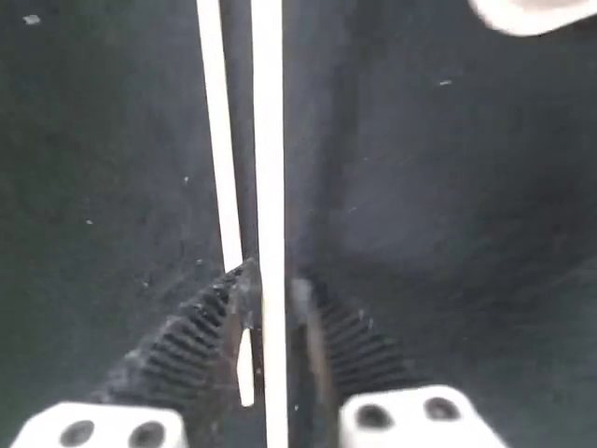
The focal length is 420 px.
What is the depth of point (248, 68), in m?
0.127
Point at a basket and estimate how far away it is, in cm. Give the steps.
Location: (531, 14)
Edge pixels: (480, 18), (583, 18)
Size in pixels = 583 - 480 = 103 px
True size ≈ 3.1 cm
Depth = focal length × true size / size in pixels = 420 × 3.1 / 103 = 12.6 cm
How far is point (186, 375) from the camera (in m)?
0.088
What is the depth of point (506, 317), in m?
0.150
